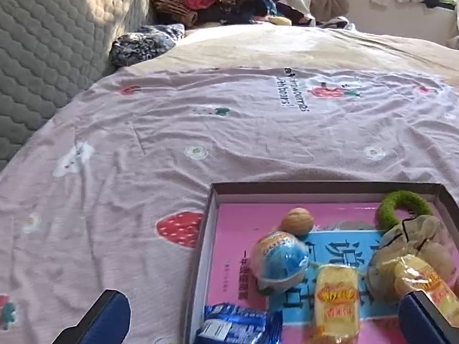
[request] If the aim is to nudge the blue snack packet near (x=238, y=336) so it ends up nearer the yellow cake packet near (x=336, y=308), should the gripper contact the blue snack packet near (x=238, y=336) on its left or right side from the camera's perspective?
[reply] left
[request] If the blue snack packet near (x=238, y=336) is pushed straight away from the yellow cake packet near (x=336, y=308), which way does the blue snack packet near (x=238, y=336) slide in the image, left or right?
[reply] left
